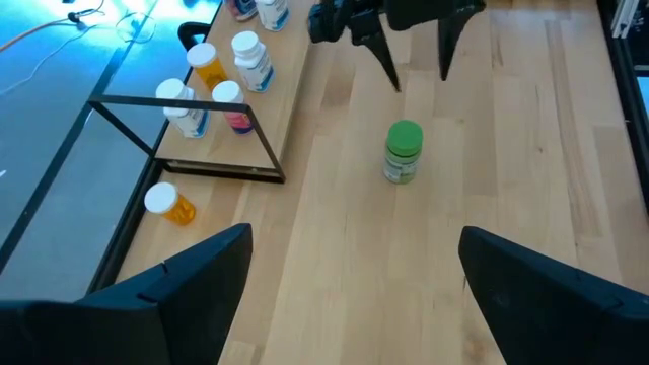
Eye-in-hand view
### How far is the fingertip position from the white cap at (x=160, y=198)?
16.2 in

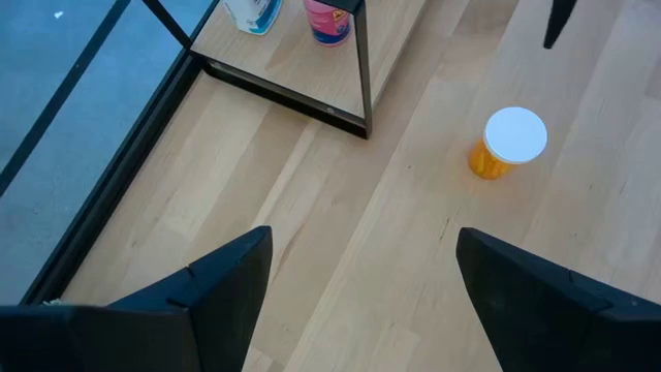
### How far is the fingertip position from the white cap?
8.2 in

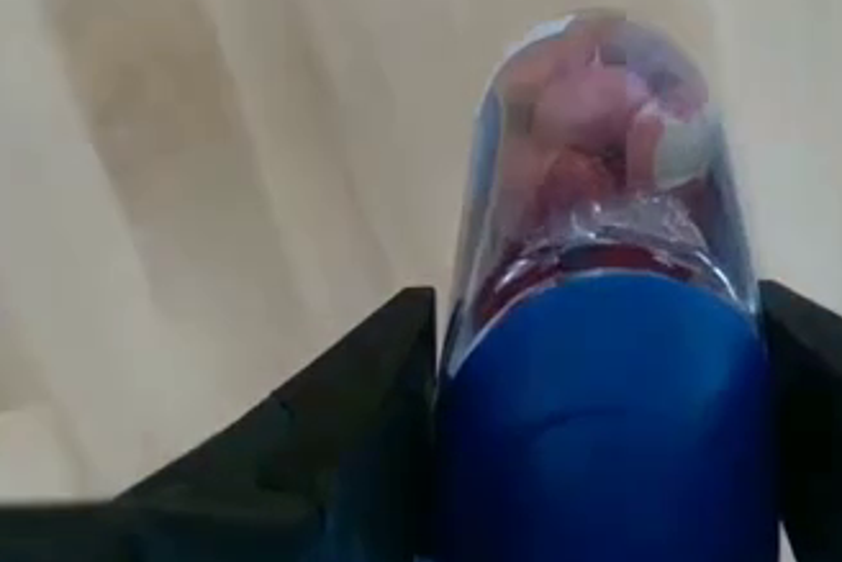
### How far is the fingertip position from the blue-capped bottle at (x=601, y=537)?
1.4 in

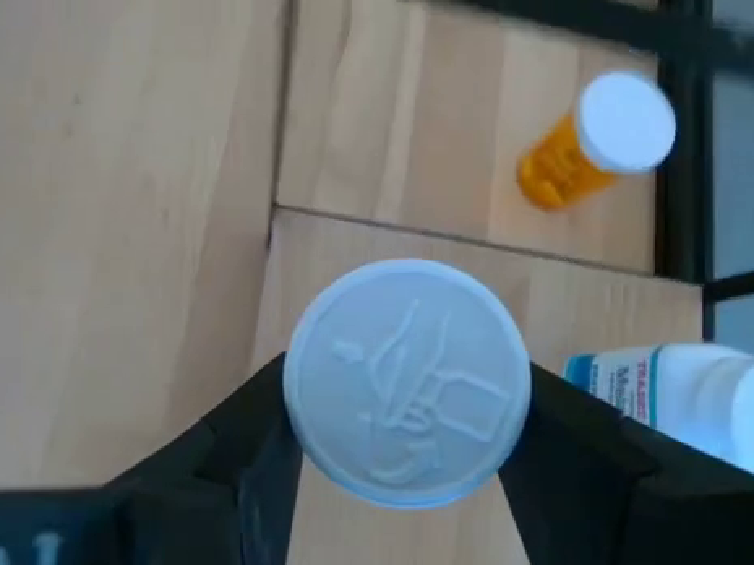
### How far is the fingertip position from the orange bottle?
6.9 in

